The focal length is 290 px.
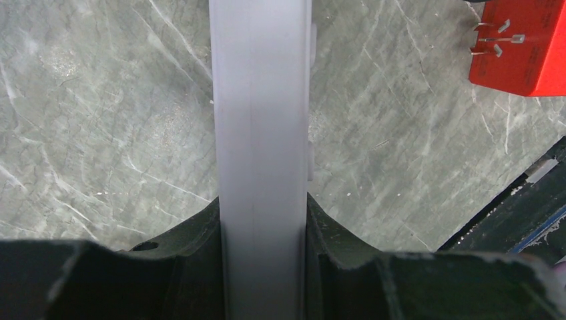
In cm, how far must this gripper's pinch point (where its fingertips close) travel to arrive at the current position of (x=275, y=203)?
5.5

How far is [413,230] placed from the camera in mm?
258

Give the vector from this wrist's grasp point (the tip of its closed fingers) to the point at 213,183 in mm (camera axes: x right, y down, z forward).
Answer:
(-44, -2, 60)

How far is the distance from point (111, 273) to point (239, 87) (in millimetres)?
59

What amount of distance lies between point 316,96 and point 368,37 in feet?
0.17

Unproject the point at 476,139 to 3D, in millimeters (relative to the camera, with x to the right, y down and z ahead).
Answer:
(157, -18, 230)

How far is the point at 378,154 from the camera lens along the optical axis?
0.22m

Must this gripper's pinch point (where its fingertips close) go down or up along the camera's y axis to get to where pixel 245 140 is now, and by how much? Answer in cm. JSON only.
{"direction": "up", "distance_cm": 2.4}

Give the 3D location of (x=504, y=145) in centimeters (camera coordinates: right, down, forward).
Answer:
(18.5, -1.4, 23.7)

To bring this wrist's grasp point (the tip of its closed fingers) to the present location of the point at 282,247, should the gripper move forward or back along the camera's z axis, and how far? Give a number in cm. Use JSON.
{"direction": "back", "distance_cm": 5.1}

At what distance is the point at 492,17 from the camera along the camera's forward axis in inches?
7.20

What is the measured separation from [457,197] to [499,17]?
143mm

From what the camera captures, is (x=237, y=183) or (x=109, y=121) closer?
(x=237, y=183)

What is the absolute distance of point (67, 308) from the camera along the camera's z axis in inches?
1.37

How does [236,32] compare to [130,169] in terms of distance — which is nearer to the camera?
[236,32]

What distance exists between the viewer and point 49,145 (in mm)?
181

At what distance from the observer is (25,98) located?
0.17 m

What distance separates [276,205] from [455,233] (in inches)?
9.61

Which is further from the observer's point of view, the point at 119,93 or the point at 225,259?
the point at 119,93

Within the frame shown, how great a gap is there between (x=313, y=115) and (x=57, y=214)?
19.2 centimetres

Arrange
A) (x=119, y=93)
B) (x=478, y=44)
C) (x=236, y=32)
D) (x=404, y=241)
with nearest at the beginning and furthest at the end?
(x=236, y=32), (x=119, y=93), (x=478, y=44), (x=404, y=241)

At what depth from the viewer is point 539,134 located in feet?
0.78

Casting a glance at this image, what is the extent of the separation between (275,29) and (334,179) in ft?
0.52

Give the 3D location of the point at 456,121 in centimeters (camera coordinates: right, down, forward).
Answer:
(13.5, -3.2, 22.1)

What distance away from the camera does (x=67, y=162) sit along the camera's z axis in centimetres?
18.7

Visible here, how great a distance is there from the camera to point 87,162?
189 millimetres

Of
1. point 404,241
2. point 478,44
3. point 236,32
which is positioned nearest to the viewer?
point 236,32
